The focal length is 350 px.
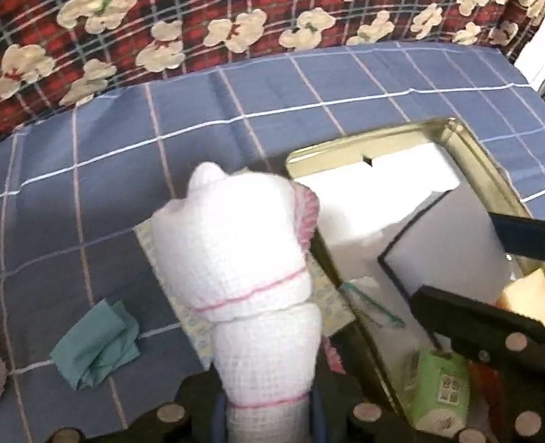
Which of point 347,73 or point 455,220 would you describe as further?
point 347,73

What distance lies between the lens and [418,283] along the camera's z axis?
0.119m

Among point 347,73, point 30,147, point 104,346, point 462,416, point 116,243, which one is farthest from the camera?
point 347,73

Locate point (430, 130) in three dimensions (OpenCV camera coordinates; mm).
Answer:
(155, -93, 311)

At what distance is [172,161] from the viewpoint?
31.2cm

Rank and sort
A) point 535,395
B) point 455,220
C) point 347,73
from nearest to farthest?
point 535,395
point 455,220
point 347,73

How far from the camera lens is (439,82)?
0.418m

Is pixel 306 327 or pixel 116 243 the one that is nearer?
pixel 306 327

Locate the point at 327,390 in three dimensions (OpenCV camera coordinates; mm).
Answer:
(15, 44, 82)

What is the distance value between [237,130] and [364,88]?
6.70 inches

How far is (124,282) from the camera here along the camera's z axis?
25.2 centimetres

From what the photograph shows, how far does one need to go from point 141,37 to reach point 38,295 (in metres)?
0.273

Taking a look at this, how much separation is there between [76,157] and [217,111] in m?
0.155

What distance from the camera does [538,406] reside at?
6.0cm

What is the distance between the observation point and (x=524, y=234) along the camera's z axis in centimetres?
12.4

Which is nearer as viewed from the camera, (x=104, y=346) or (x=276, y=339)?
(x=276, y=339)

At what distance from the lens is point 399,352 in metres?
0.221

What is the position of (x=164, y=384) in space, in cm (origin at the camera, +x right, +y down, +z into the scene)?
(-7.7, 11.3, 21.6)

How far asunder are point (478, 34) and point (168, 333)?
66.4cm

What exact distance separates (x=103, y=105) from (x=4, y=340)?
26.7cm

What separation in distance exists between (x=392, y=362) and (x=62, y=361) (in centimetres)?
24.1

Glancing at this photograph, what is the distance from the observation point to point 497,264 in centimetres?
13.1

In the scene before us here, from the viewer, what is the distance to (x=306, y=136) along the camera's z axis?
0.339m
